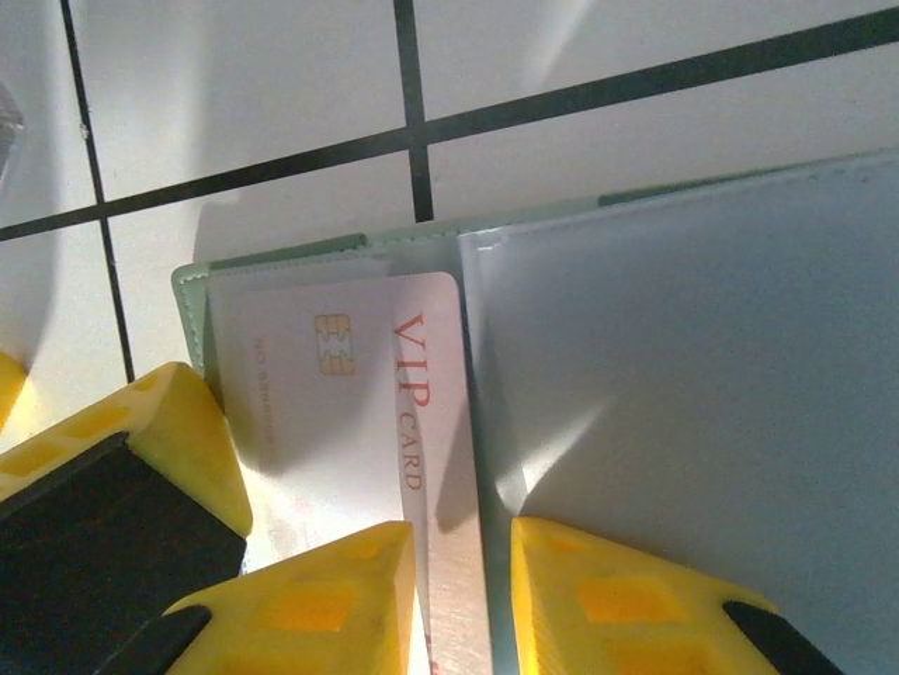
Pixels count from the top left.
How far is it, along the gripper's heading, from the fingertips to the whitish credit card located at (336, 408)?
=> 24mm
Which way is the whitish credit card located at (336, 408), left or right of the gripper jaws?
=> Left
